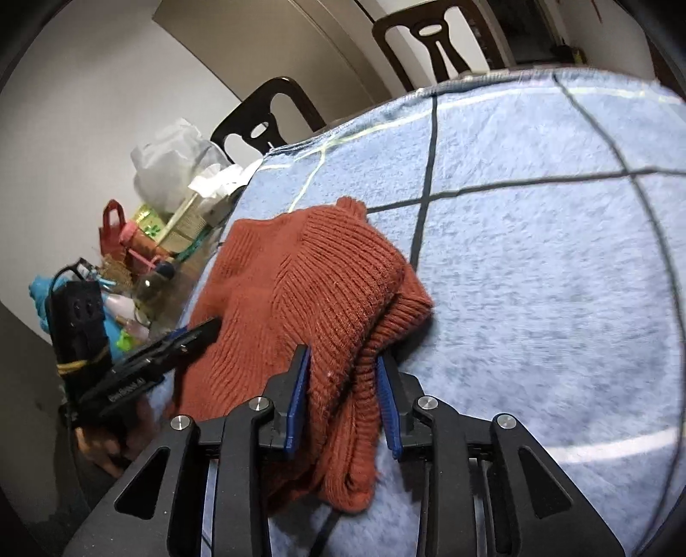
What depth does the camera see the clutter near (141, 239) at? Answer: 0.617 metres
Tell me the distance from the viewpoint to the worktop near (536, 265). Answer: 0.105 metres
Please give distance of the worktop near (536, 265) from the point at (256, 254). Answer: 0.197 metres
